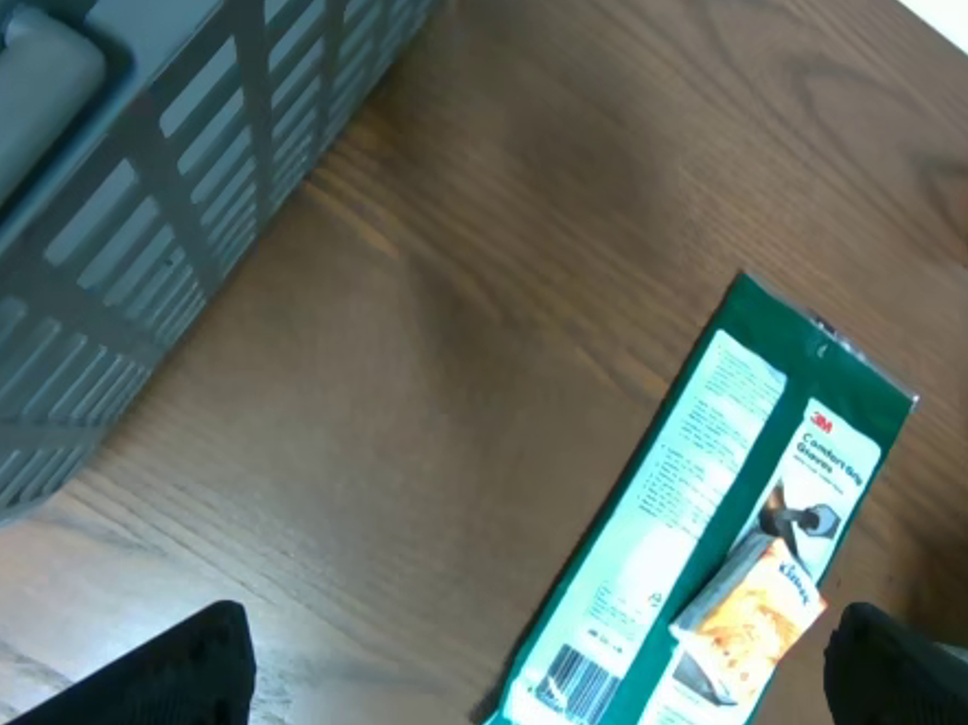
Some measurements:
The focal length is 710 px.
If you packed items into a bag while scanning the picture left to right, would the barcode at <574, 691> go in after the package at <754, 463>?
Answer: no
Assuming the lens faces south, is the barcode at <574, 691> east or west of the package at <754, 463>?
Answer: east
